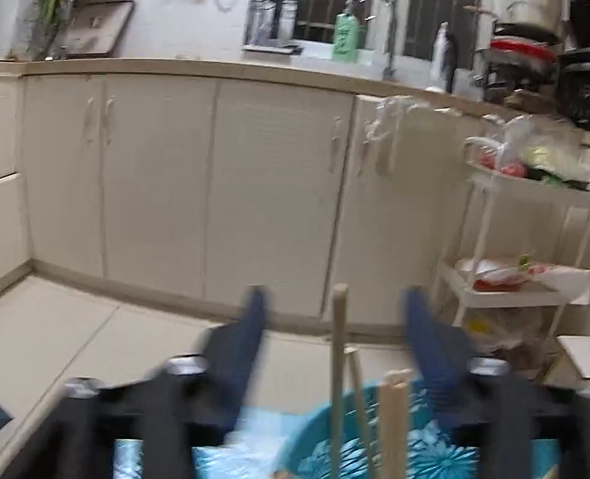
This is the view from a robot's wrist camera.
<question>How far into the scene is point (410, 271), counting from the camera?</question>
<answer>around 103.5 cm</answer>
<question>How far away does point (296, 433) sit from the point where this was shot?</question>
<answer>around 14.0 cm</answer>
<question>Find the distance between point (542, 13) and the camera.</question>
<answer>around 96.7 cm</answer>
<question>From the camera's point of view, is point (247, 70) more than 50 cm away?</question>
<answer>yes</answer>
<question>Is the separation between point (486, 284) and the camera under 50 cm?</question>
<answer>no</answer>
